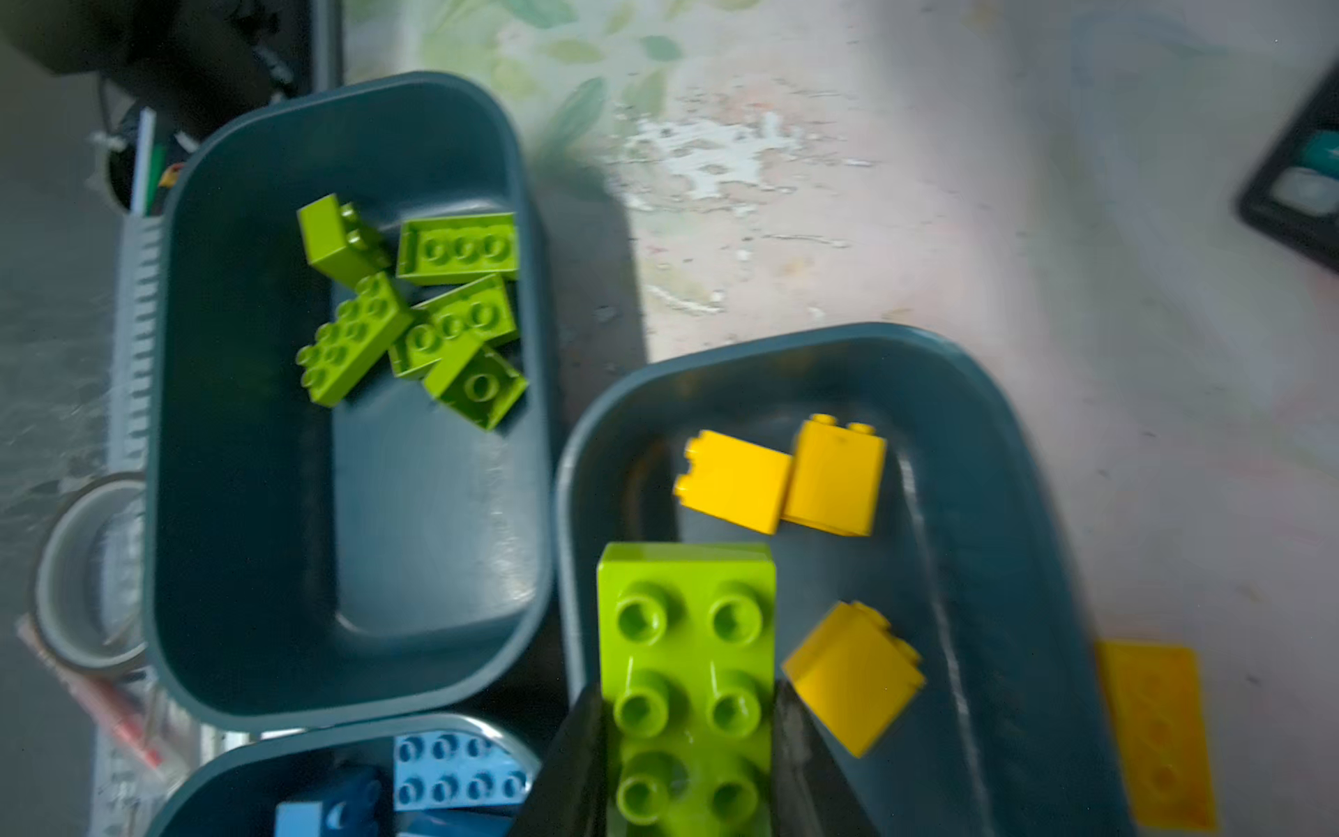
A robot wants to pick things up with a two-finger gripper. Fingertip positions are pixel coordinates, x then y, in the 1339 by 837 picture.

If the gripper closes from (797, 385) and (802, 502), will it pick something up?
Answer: No

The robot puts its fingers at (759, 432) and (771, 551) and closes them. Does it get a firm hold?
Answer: Yes

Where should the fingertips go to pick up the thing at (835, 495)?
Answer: [[769, 428], [774, 549]]

